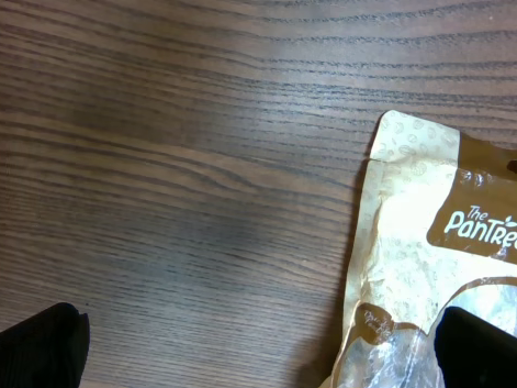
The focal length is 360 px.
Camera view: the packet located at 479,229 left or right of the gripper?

That's right.

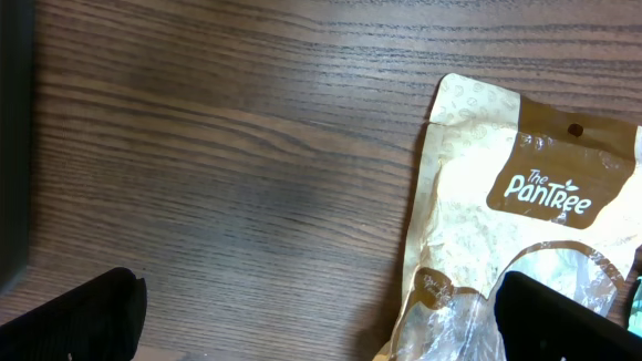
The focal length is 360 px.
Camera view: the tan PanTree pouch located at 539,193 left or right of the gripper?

That's right.

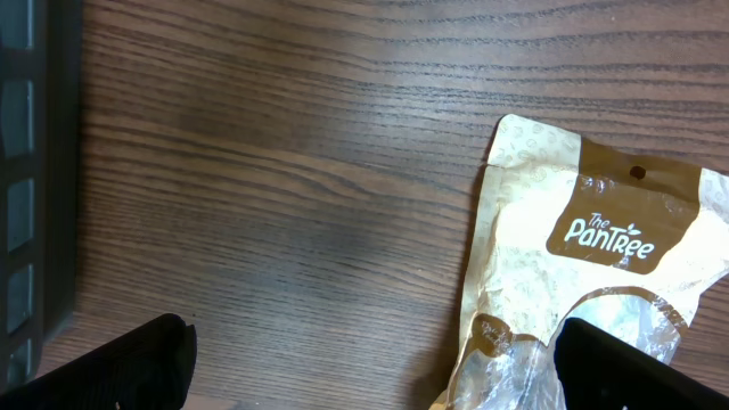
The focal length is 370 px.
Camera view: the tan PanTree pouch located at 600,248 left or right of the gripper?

That's right.

